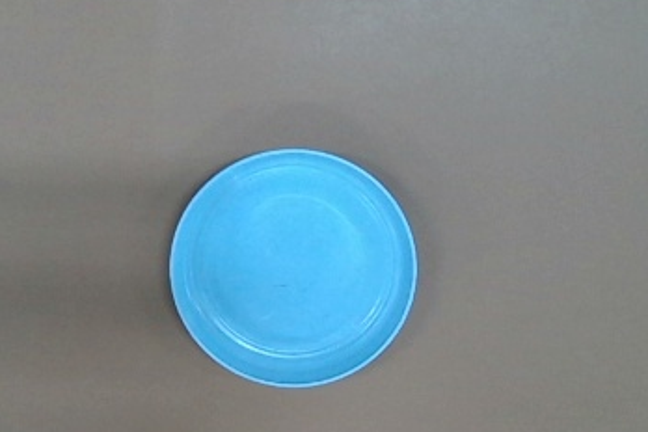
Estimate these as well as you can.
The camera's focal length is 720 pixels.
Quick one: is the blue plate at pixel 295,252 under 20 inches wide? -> Yes.
